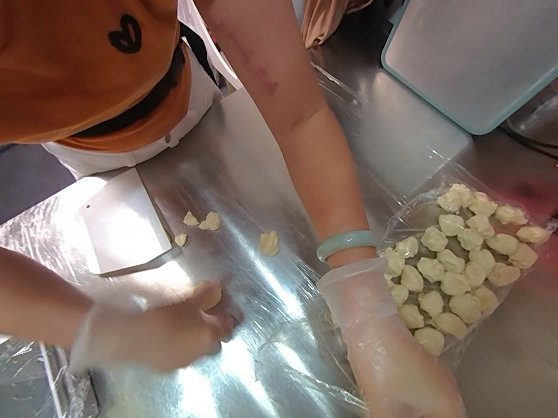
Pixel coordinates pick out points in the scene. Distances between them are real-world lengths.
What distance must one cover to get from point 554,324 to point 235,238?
1.719 ft

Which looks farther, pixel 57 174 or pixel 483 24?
pixel 57 174

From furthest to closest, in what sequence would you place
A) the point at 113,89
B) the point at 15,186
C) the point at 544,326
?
the point at 15,186 > the point at 544,326 > the point at 113,89

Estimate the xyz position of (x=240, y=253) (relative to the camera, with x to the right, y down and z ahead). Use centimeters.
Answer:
(-6.5, 7.6, 40.7)

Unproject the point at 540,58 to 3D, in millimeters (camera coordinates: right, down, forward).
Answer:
(400, -231, 367)

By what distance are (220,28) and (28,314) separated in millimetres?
314

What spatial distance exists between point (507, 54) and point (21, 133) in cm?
65.1

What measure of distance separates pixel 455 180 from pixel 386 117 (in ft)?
0.869

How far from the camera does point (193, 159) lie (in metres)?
0.476

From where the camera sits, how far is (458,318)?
1.170 ft

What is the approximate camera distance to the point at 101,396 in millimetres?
331

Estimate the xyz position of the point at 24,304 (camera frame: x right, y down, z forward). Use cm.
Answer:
(-24.8, 9.3, 23.4)

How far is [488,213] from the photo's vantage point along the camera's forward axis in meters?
0.415

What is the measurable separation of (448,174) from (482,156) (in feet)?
0.619

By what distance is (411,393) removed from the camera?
16.5 cm

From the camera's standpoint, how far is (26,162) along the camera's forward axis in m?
1.561

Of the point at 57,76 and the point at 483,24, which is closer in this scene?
the point at 57,76

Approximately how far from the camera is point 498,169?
54.7 cm

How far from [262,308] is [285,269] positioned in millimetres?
70

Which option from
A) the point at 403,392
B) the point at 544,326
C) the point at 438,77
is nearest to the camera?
the point at 403,392

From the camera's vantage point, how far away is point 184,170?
46.9 centimetres

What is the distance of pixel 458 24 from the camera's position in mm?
423

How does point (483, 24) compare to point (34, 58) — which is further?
point (483, 24)
